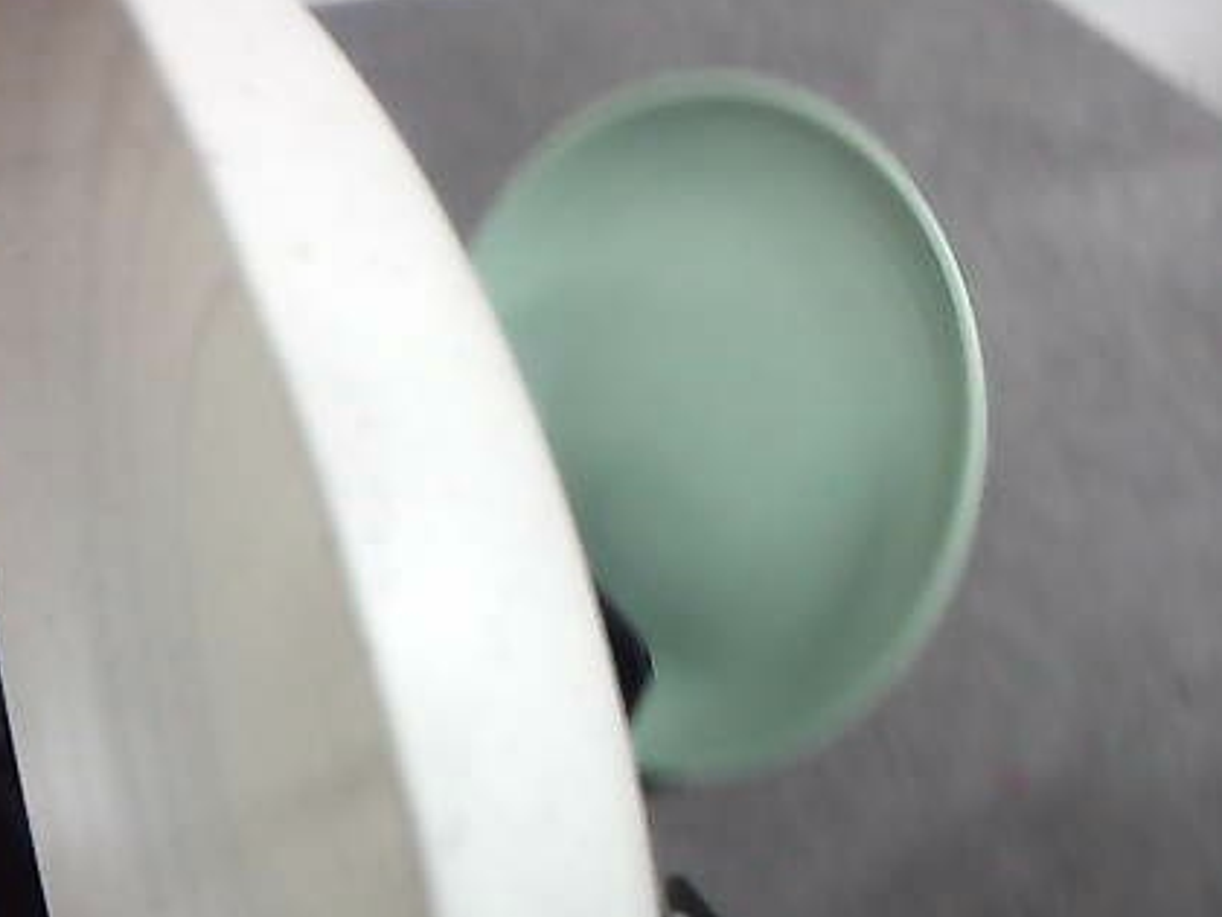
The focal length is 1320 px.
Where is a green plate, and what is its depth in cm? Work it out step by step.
Pixel: (723, 278)
Edge pixels: (657, 83), (863, 711)
Apparent size = sqrt((863 - 657)**2 + (711 - 83)**2) = 661 px
True size ~ 18.2 cm
Distance from the camera = focal length * true size / apparent size = 1320 * 18.2 / 661 = 36.3 cm
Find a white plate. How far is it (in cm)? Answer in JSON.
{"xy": [321, 746], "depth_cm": 18.8}
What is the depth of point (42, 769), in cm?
23.6
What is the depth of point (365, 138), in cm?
8.7
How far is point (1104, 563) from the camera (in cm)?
53.6
